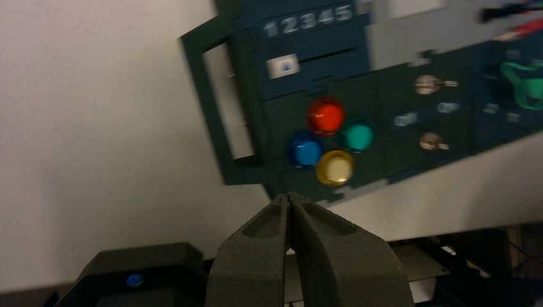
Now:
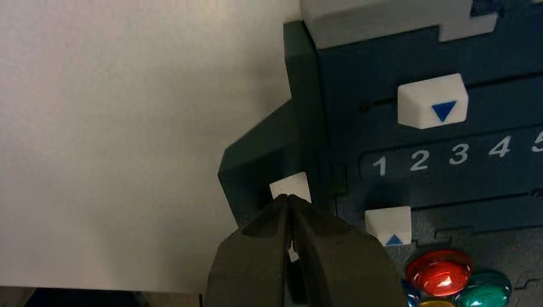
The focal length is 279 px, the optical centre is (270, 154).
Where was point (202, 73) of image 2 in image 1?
[166, 33]
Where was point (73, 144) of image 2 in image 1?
[54, 92]
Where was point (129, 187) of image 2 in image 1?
[97, 132]
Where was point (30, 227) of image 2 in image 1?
out of view
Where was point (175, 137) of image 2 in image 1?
[143, 82]
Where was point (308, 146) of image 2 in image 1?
[236, 12]
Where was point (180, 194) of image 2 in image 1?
[142, 136]
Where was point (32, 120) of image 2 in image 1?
[21, 70]
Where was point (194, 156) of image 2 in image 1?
[157, 99]
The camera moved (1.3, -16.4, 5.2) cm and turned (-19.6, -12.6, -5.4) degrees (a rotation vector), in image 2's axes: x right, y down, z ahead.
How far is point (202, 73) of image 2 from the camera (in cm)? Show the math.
In image 1: (166, 33)
Lens distortion: small
Without the rotation = (166, 33) rotated by (19.6, 12.6, 5.4) degrees = (234, -103)
Disparity in y = -103 - 73 = -176 px
Pixels from centre = -103 - 154 = -257 px
Depth = (focal length * move down - pixels from centre * move ahead) / disparity = (279 * (-16.4) - (-257) * 5.2) / (-176) = (-4575.6 - (-1336.4)) / (-176) = -3239.2 / (-176) = 18.4 cm
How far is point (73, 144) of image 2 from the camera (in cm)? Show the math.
In image 1: (54, 92)
Lens distortion: small
Without the rotation = (54, 92) rotated by (19.6, 12.6, 5.4) degrees = (127, -23)
Disparity in y = -23 - 144 = -167 px
Pixels from centre = -23 - 154 = -177 px
Depth = (focal length * move down - pixels from centre * move ahead) / disparity = (279 * (-16.4) - (-177) * 5.2) / (-167) = (-4575.6 - (-920.4)) / (-167) = -3655.2 / (-167) = 21.9 cm
